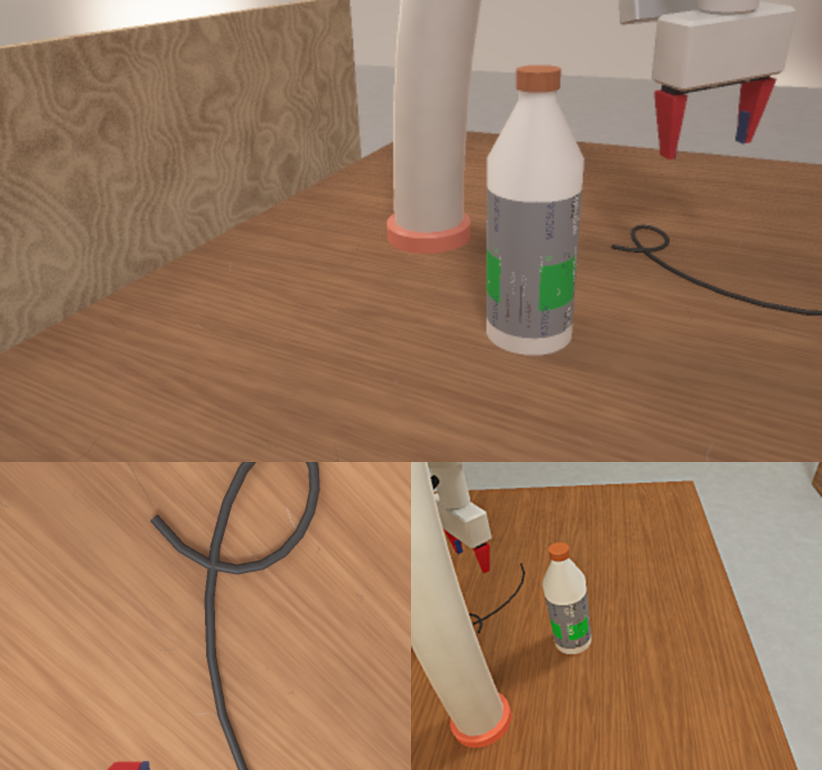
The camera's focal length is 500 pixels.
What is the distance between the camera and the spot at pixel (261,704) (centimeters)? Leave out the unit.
22.9
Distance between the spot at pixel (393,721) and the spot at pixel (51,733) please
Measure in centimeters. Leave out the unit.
15.8
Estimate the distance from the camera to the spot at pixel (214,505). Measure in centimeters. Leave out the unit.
21.0
